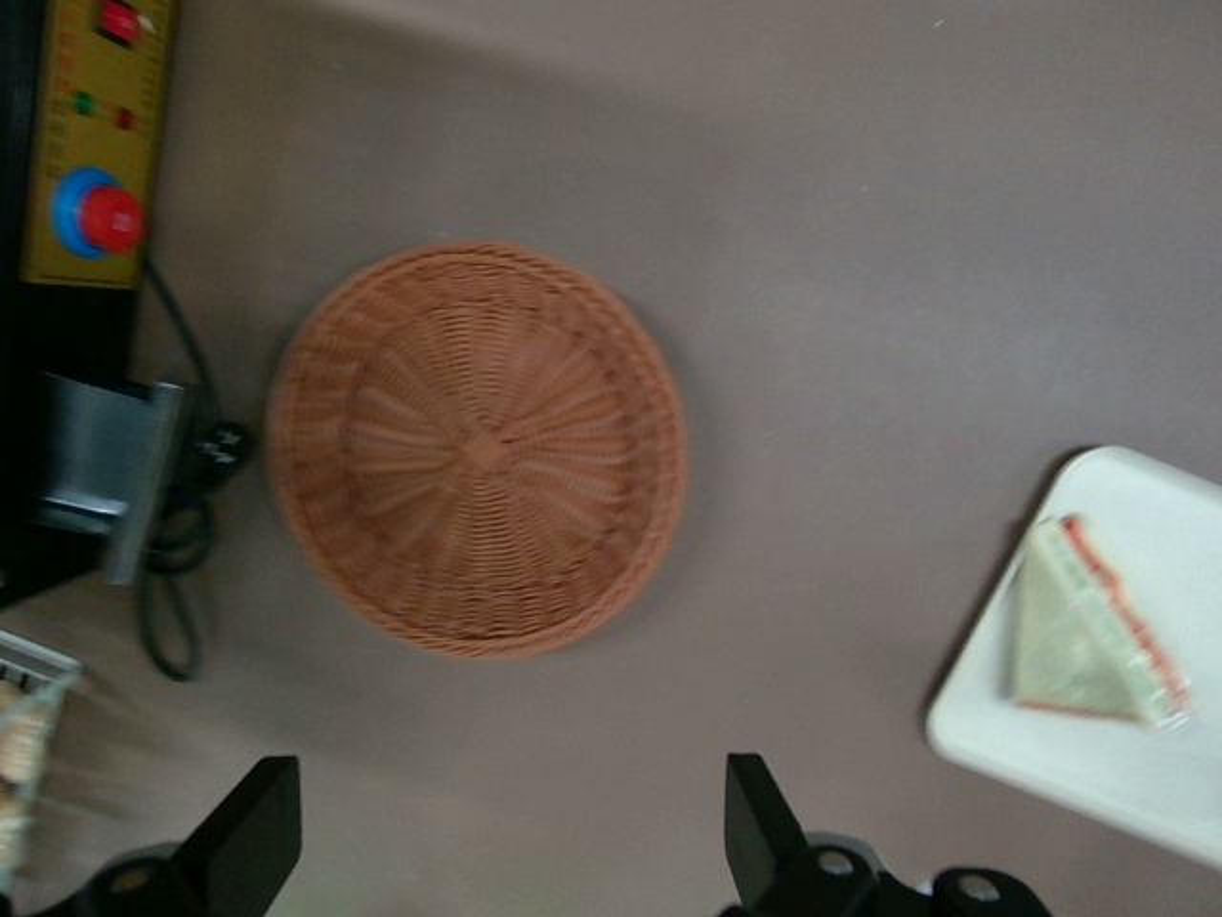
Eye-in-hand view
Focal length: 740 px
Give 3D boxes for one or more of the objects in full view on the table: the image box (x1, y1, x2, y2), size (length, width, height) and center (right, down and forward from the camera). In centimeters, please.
round brown wicker basket: [269, 243, 687, 657]; [28.7, 28.4, 5.4]; [-9.4, -0.4, 54.3] cm

